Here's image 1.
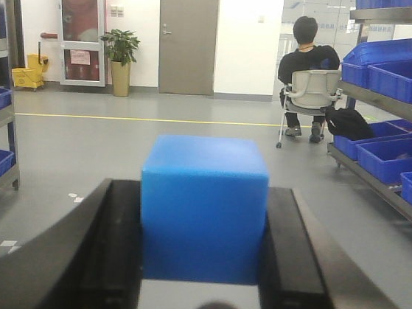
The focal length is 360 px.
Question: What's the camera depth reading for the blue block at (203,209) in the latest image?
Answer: Its depth is about 9.3 cm.

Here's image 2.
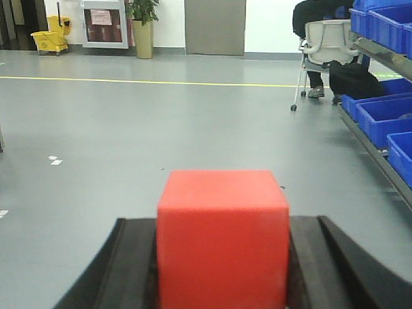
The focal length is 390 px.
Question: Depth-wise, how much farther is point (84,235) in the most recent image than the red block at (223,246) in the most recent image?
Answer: 168.9 cm.

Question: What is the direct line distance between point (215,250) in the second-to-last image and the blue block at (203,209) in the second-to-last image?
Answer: My estimate is 1.3 cm.

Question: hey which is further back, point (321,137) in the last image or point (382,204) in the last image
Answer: The farther one is point (321,137) in the last image.

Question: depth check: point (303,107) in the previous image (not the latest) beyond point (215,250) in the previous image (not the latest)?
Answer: yes

